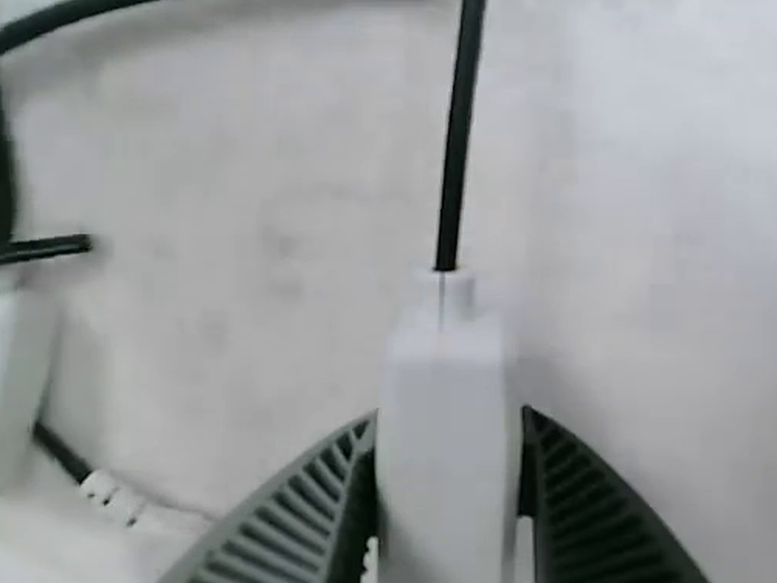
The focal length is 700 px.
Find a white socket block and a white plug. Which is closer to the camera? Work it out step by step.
White socket block: pixel (448, 439), depth ≈ 10.8 cm
White plug: pixel (5, 327), depth ≈ 14.4 cm
Compare the depths: 10.8 < 14.4
Closer to the camera: white socket block
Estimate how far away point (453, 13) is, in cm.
12.7
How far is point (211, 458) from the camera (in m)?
0.16
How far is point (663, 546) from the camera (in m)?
0.09
